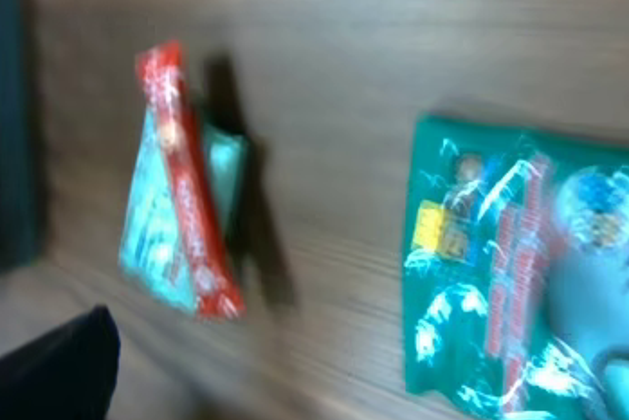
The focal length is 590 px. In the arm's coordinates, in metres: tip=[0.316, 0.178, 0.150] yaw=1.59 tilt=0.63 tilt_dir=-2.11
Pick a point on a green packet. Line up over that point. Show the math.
Green packet: at (579, 244)
Going straight down, the gripper lands at: (611, 184)
Gap right in the picture ≈ -0.011 m
Gap up in the picture ≈ -0.024 m
Picture right, in the arm's axes = (cos(yaw), sin(yaw)) = (cos(1.59), sin(1.59)) = (-0.019, 1.000)
Picture up, in the arm's axes = (-sin(yaw), cos(yaw)) = (-1.000, -0.019)
Move = gap right · picture right + gap up · picture up = -0.011 · (-0.019, 1.000) + (-0.024) · (-1.000, -0.019) = (0.024, -0.011) m
Target = tip + move = (0.316, 0.178) + (0.024, -0.011) = (0.340, 0.167) m
Length of the move = √(0.024² + (-0.011)²) = 0.026 m
Already lined up (within 0.02 m)? 0.026 ≥ 0.02, so no
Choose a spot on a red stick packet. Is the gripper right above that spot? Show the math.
Red stick packet: at (159, 63)
Going straight down, the gripper lands at: (611, 184)
Gap right in the picture ≈ -0.247 m
Gap up in the picture ≈ 0.045 m
Picture right, in the arm's axes = (cos(yaw), sin(yaw)) = (cos(1.59), sin(1.59)) = (-0.019, 1.000)
Picture up, in the arm's axes = (-sin(yaw), cos(yaw)) = (-1.000, -0.019)
Move = gap right · picture right + gap up · picture up = -0.247 · (-0.019, 1.000) + 0.045 · (-1.000, -0.019) = (-0.040, -0.248) m
Target = tip + move = (0.316, 0.178) + (-0.040, -0.248) = (0.276, -0.070) m
Length of the move = √((-0.040)² + (-0.248)²) = 0.251 m
Lined up (within 0.02 m)? 0.251 ≥ 0.02, so no
